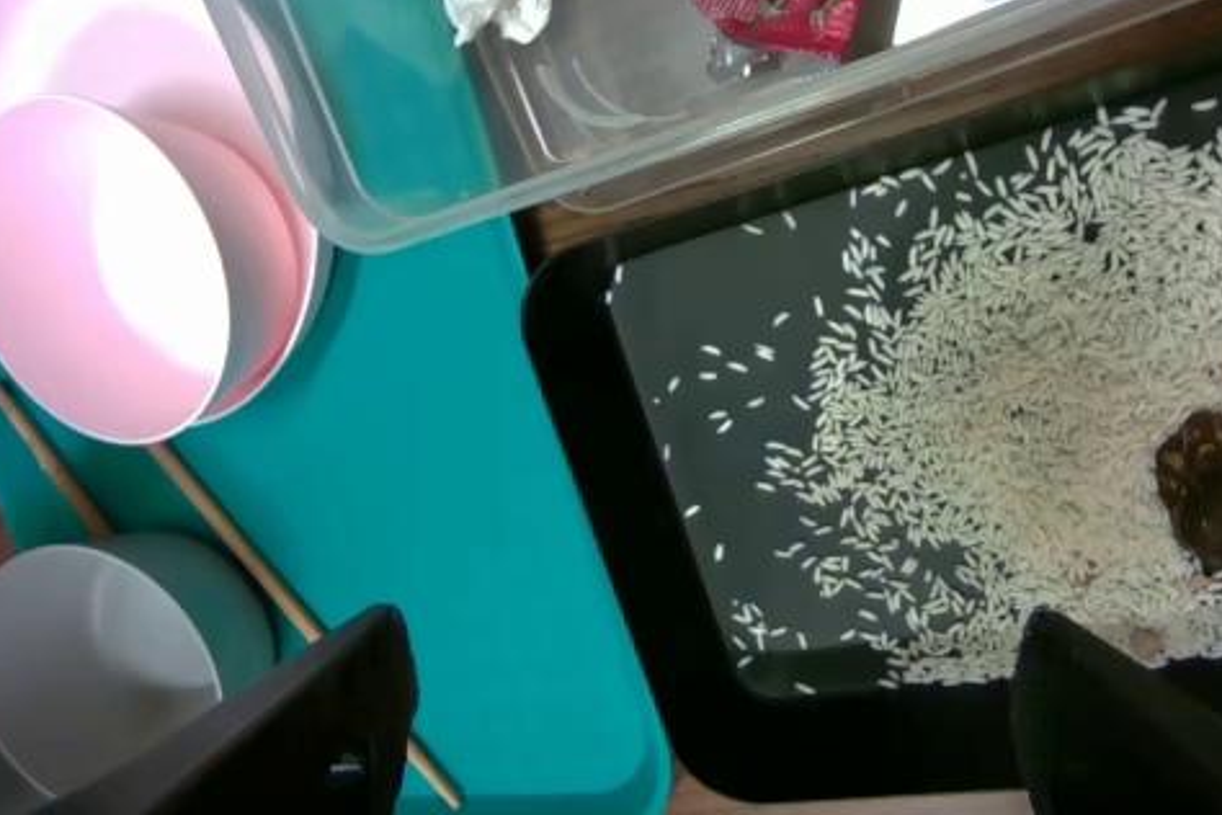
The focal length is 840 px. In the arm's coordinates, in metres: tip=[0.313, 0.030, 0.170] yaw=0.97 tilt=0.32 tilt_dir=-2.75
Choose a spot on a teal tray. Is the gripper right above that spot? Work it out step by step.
Teal tray: pixel (387, 468)
Where the gripper would land: (867, 325)
Gap right in the image: about -0.183 m
Gap up in the image: about -0.071 m
Image right, in the arm's axes = (cos(yaw), sin(yaw)) = (cos(0.97), sin(0.97)) = (0.565, 0.825)
Image up, in the arm's axes = (-sin(yaw), cos(yaw)) = (-0.825, 0.565)
Move = gap right * image right + gap up * image up = -0.183 * (0.565, 0.825) + (-0.071) * (-0.825, 0.565) = (-0.045, -0.191) m
New position = tip + move = (0.313, 0.030) + (-0.045, -0.191) = (0.268, -0.161) m
Distance to move = sqrt((-0.045)^2 + (-0.191)^2) = 0.196 m
Lined up (within 0.02 m)? 0.196 >= 0.02, so no
